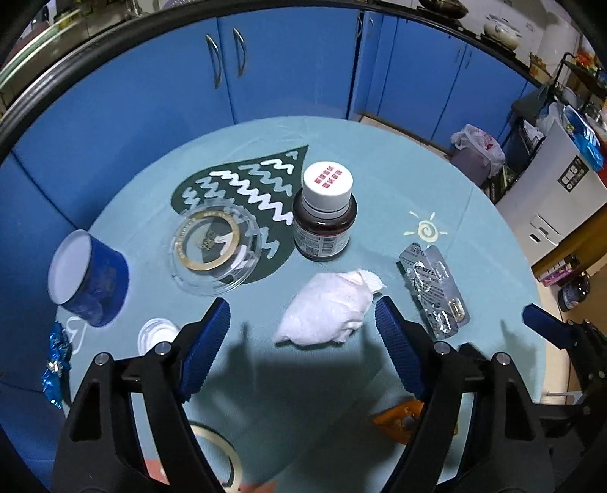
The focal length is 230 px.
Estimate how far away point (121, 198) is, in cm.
22.2
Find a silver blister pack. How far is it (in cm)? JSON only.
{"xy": [434, 290], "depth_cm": 15.6}
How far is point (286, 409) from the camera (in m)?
0.127
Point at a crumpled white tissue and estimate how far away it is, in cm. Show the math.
Pixel: (328, 307)
Endpoints: (299, 291), (357, 329)
Size in the image = sqrt((357 - 299)^2 + (329 - 291)^2) = 69 px
Real size ≈ 4.3 cm
Distance = focal length * real size / size in the image = 230 * 4.3 / 69 = 14.3 cm
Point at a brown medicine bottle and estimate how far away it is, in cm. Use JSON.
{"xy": [325, 212], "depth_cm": 14.0}
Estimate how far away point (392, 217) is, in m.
0.206
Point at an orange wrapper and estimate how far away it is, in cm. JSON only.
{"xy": [398, 415], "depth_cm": 11.4}
